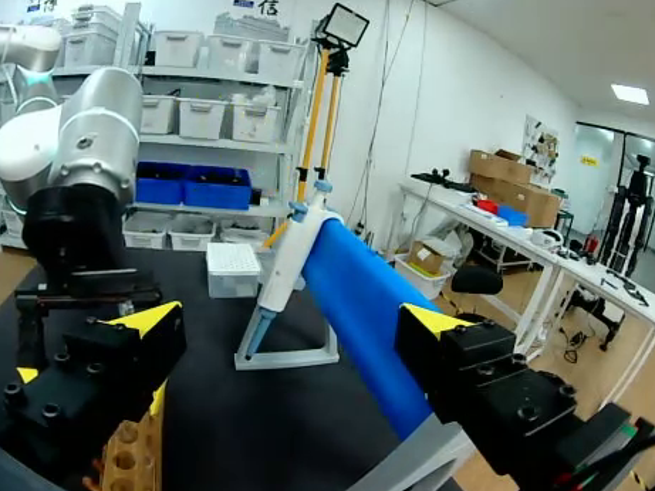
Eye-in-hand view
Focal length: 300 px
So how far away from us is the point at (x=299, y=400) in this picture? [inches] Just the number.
15.1

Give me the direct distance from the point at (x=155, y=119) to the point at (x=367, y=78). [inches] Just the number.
69.6

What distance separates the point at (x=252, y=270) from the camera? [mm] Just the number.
581

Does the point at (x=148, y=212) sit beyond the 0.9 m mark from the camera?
Yes.

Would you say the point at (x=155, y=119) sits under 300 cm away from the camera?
Yes.

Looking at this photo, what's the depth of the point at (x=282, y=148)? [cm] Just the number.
173.4

